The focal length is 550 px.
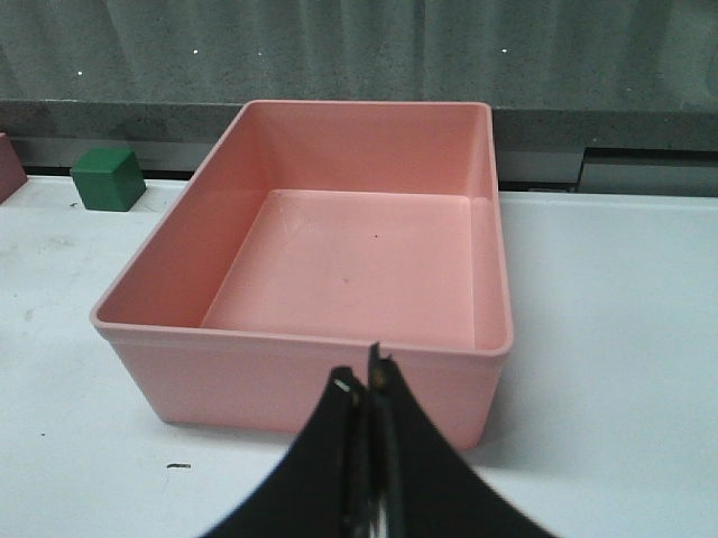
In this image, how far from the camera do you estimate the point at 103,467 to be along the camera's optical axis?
1.173ft

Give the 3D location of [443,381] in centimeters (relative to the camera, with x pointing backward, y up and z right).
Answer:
(-30.3, -6.9, 4.8)

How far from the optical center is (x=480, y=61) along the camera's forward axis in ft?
2.086

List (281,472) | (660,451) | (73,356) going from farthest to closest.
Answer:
(73,356), (660,451), (281,472)

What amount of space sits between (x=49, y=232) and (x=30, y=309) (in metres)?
0.120

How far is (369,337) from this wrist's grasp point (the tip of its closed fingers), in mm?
315

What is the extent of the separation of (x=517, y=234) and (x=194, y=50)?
1.535ft

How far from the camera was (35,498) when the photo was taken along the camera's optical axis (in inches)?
13.52

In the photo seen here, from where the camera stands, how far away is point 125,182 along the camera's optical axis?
1.929ft

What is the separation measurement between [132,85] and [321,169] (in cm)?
23.7

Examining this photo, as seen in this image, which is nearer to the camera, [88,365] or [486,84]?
[88,365]

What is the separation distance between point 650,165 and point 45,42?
77.7 cm

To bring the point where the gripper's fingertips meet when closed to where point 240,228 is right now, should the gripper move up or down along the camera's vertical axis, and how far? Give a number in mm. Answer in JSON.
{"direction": "up", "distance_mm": 59}

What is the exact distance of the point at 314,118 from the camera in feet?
1.803

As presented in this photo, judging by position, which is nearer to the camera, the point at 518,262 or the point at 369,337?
the point at 369,337

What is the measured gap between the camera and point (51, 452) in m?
0.368

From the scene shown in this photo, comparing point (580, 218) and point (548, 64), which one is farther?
point (548, 64)

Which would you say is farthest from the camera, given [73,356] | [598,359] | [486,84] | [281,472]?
[486,84]

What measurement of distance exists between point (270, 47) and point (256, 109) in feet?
0.645

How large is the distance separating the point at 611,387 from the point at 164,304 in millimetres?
319

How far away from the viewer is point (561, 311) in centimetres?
44.8

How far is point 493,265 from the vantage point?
360 millimetres

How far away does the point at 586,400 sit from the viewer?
14.92 inches

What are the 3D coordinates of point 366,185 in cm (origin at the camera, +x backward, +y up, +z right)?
(-58.9, 7.5, 1.1)

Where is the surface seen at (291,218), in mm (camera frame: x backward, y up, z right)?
(-563, 39, -66)

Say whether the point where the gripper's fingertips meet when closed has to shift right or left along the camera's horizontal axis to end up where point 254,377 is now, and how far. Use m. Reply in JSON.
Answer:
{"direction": "left", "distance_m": 0.063}

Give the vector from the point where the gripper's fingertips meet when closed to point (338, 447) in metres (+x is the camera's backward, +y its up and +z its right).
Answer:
(0.035, 0.004, -0.006)
